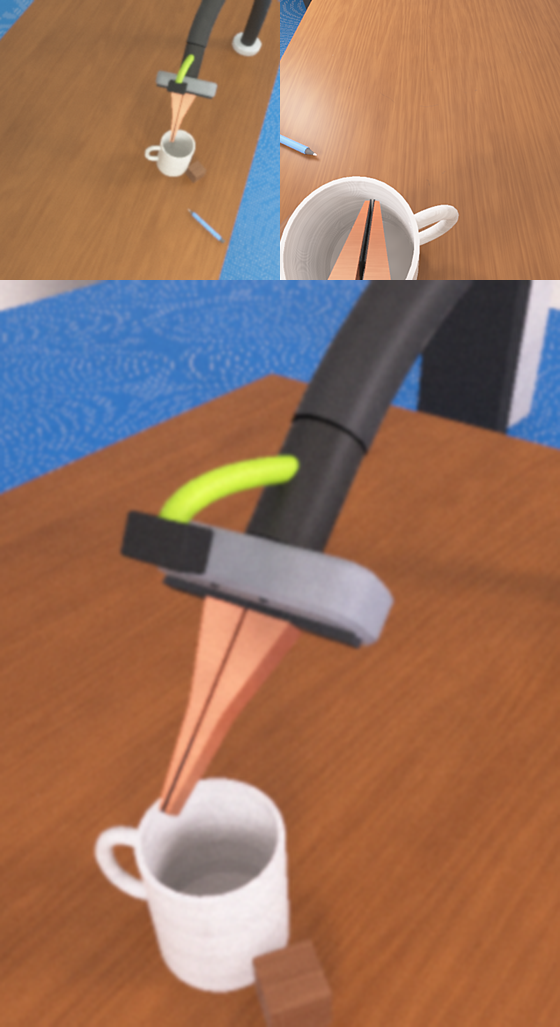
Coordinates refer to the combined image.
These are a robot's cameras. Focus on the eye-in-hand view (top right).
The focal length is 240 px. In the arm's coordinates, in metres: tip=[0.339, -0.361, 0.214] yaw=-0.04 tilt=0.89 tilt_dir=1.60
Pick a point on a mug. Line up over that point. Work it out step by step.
Mug: pixel (331, 229)
Where the gripper would land, going straight down: (390, 248)
Gap right in the image ≈ -0.049 m
Gap up in the image ≈ 0.010 m
Image right, in the arm's axes = (cos(yaw), sin(yaw)) = (cos(-0.04), sin(-0.04)) = (0.999, -0.040)
Image up, in the arm's axes = (-sin(yaw), cos(yaw)) = (0.040, 0.999)
Move = gap right * image right + gap up * image up = -0.049 * (0.999, -0.040) + 0.010 * (0.040, 0.999) = (-0.049, 0.012) m
Target = tip + move = (0.339, -0.361) + (-0.049, 0.012) = (0.290, -0.349) m
Length of the move = sqrt((-0.049)^2 + 0.012^2) = 0.050 m
Already lined up (within 0.02 m)? 0.050 >= 0.02, so no
